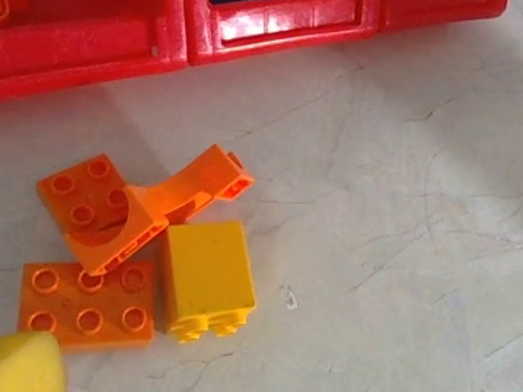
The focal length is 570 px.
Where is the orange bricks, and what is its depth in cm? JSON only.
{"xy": [86, 298], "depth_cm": 21.9}
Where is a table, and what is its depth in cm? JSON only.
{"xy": [498, 232], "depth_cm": 35.1}
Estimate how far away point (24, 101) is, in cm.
26.5
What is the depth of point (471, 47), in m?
0.426
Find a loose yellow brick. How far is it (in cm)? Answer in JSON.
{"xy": [207, 276], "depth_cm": 23.1}
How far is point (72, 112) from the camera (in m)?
0.272
